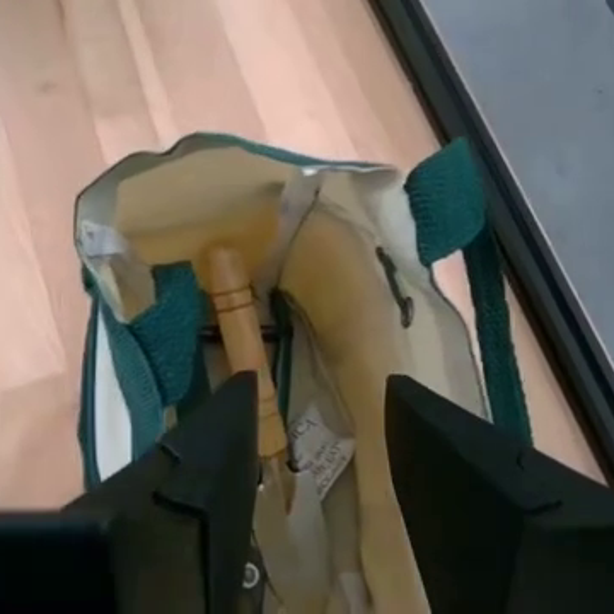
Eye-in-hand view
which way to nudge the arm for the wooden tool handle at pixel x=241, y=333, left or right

Left

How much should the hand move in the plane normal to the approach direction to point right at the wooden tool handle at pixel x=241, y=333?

1.0 inches to the left and 1.6 inches down

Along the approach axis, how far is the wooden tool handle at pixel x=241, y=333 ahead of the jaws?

Around 5.0 inches

